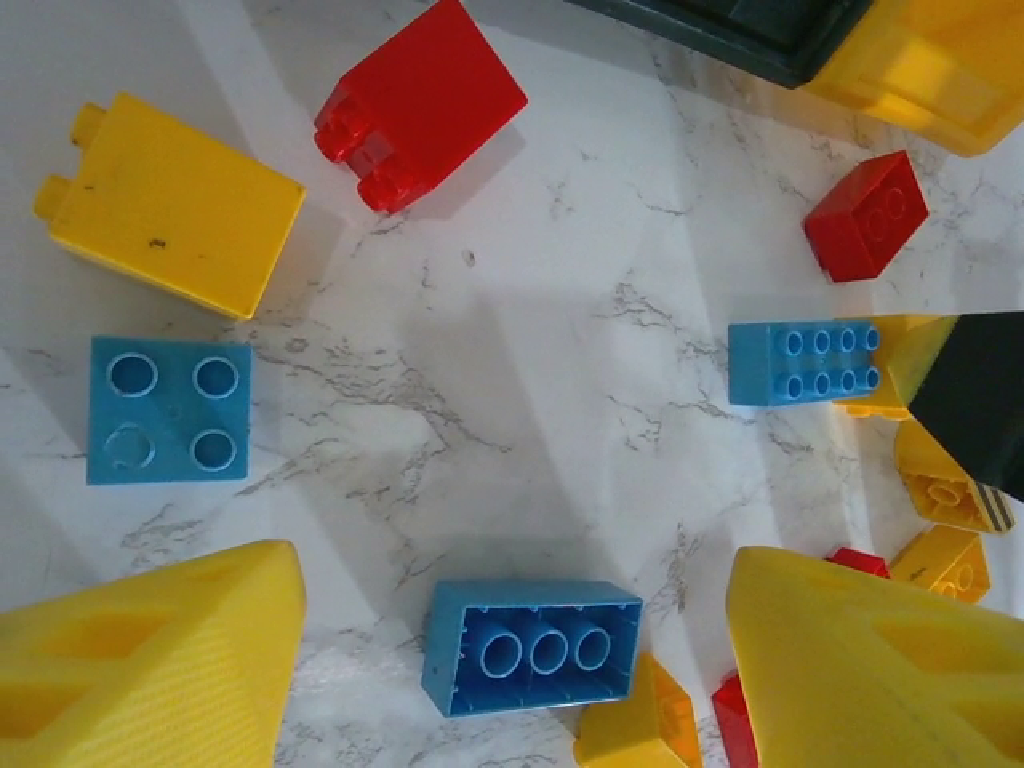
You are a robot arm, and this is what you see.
(1) Let me know the length of the blue brick at [514, 647].
Solution: 6.6 cm
(2) For my depth test, please say which of the yellow brick at [165, 207] and the blue brick at [514, 647] is the farther object.
Solution: the blue brick
